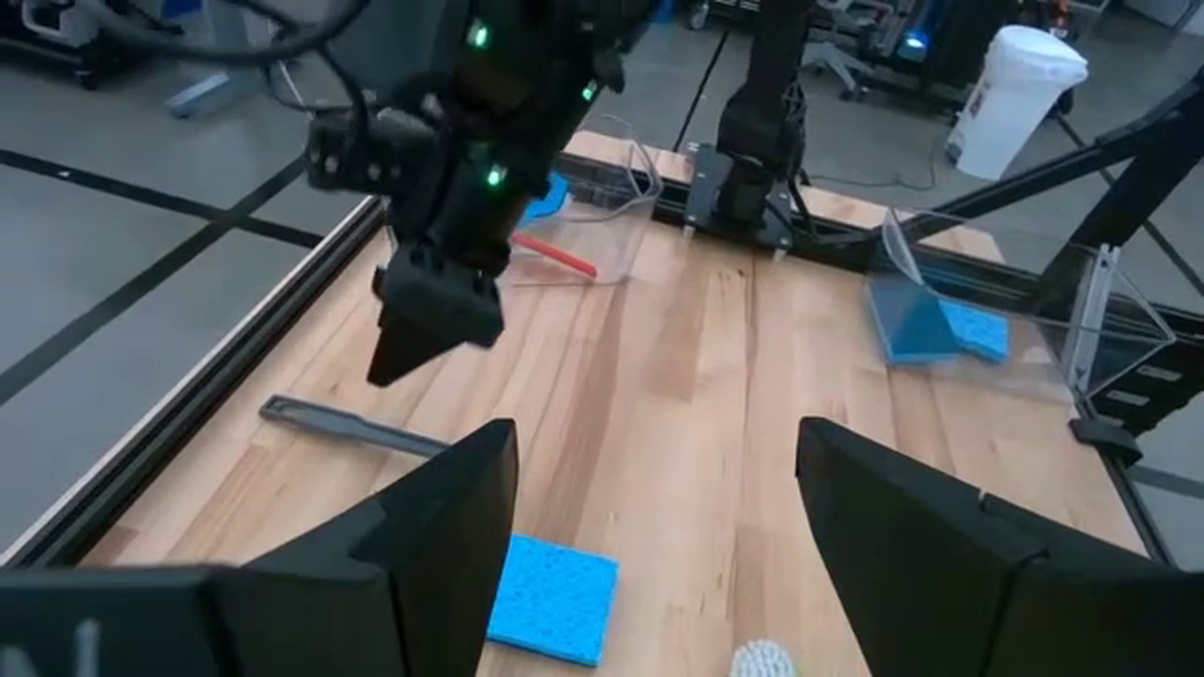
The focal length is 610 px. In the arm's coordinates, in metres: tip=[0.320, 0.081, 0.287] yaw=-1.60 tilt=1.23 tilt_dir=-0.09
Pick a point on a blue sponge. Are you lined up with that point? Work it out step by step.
Blue sponge: pixel (550, 619)
Where the gripper would land, going straight down: below the image
Offset right in the image ≈ -0.004 m
Offset up in the image ≈ 0.100 m
Image right, in the arm's axes = (cos(yaw), sin(yaw)) = (cos(-1.60), sin(-1.60)) = (-0.029, -1.000)
Image up, in the arm's axes = (-sin(yaw), cos(yaw)) = (1.000, -0.029)
Move = offset right × image right + offset up × image up = -0.004 × (-0.029, -1.000) + 0.100 × (1.000, -0.029) = (0.100, 0.001) m
New position = tip + move = (0.320, 0.081) + (0.100, 0.001) = (0.420, 0.082) m
Length of the move = √(0.100² + 0.001²) = 0.100 m
Lined up (within 0.02 m)? 0.100 ≥ 0.02, so no
